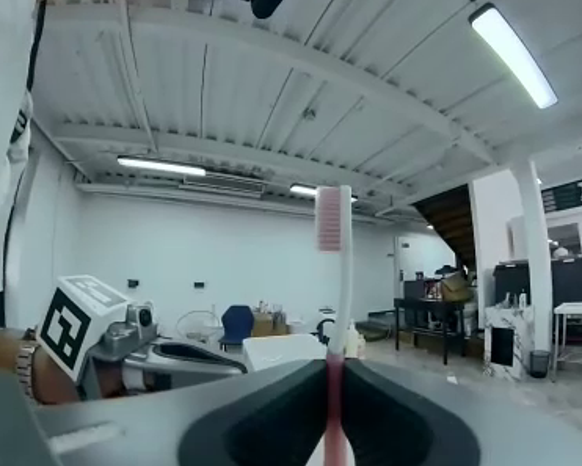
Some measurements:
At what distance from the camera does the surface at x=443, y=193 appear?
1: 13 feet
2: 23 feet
1
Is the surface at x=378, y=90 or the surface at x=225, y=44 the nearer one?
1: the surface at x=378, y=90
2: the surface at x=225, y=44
2
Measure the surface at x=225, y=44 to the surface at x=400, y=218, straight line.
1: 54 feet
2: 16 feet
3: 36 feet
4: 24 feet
2
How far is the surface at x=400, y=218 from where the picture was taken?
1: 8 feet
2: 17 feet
2
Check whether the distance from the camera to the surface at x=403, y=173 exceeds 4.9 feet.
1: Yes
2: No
1
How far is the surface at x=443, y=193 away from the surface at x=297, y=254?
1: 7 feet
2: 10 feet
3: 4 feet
2
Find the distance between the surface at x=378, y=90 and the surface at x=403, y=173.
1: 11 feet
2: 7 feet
2
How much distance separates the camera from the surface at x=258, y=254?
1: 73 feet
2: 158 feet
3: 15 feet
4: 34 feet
3
